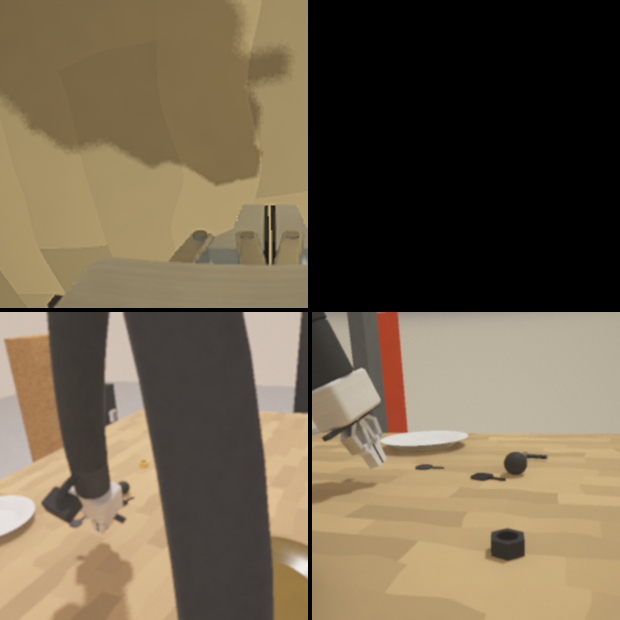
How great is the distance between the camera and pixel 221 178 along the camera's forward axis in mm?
156

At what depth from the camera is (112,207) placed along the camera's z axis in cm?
16.6

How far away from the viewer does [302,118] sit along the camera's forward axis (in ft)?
0.458

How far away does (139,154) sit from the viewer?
0.151m

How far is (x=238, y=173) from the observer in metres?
0.155

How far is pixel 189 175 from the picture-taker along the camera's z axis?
0.511 feet
